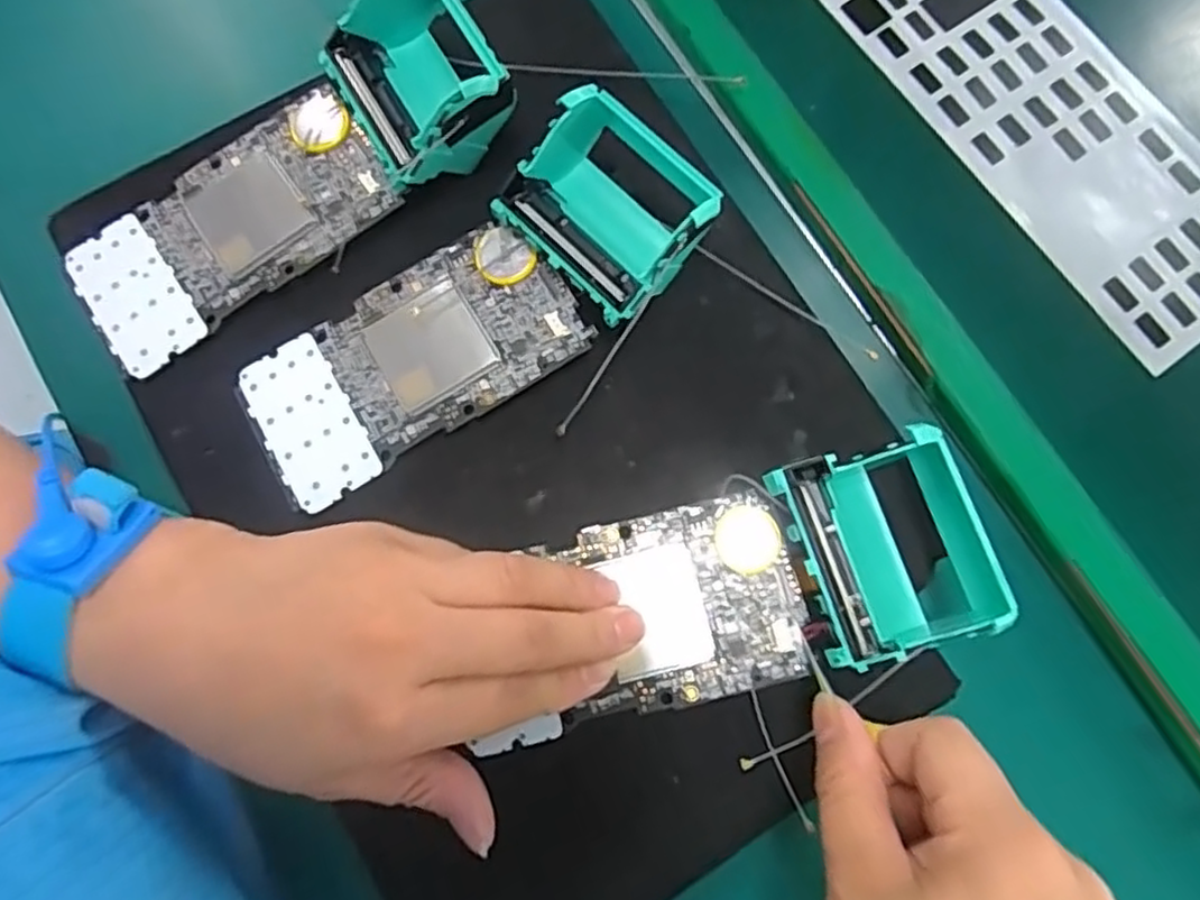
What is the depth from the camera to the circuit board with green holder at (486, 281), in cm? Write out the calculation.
Edge pixels: (281, 483), (674, 149)
Physical span across the line of sight ≈ 19.0 cm
Apparent span = √((674 − 281)² + (483 − 149)²) = 516 px
Focal length ≈ 760 px
Depth = focal length × physical span ÷ apparent span = 760 × 19.0 ÷ 516 = 28.0 cm
